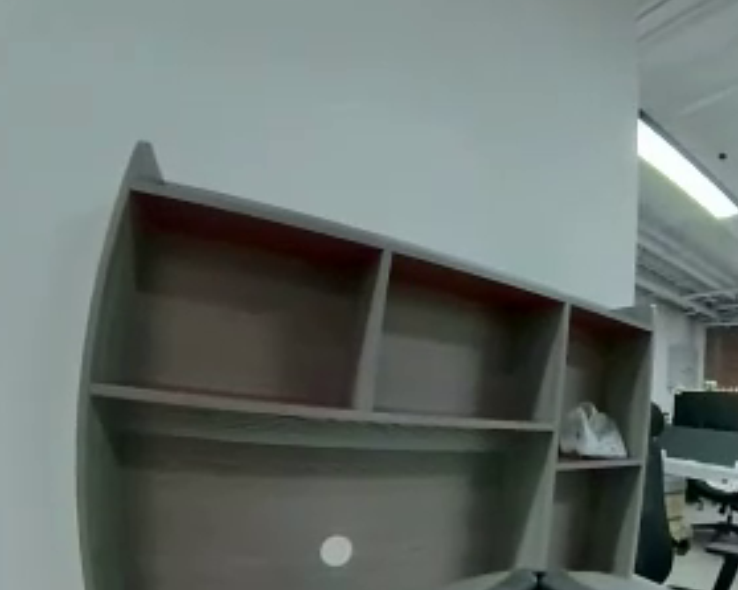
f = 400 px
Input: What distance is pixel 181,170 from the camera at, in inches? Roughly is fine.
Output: The camera is 24in from pixel 181,170.
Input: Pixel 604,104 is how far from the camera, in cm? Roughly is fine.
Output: Roughly 91cm from the viewpoint.
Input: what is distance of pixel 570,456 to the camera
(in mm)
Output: 604mm or so.
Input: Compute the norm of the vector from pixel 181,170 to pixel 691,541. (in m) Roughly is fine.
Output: Roughly 3.90m.
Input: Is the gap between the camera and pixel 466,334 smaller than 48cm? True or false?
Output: False.
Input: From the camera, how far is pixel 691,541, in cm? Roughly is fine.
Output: Roughly 213cm from the viewpoint.
